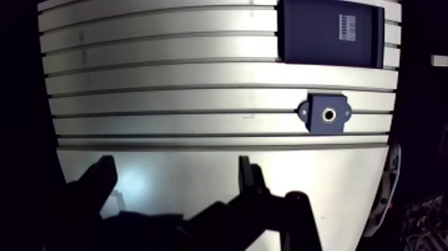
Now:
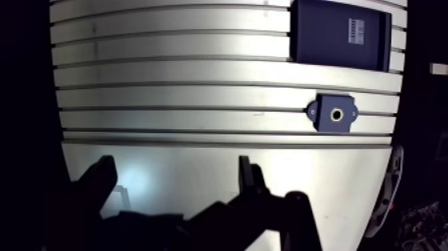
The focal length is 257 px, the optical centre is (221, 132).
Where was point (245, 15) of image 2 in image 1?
[231, 16]
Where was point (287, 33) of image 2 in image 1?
[275, 33]
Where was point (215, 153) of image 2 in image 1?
[206, 157]
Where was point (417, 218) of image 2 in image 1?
[420, 212]
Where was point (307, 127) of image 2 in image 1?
[299, 128]
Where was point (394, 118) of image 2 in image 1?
[390, 116]
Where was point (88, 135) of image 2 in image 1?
[81, 141]
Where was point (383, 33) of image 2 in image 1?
[376, 28]
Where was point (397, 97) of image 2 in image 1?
[393, 94]
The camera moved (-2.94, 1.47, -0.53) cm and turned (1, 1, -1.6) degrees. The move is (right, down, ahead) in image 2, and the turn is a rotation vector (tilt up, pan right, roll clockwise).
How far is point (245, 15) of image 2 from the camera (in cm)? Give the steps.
In image 1: (231, 16)
Lens distortion: too large to triangulate
Depth ≈ 43.9 cm
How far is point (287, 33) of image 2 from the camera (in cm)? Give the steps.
In image 1: (275, 33)
Lens distortion: too large to triangulate
Depth ≈ 45.5 cm
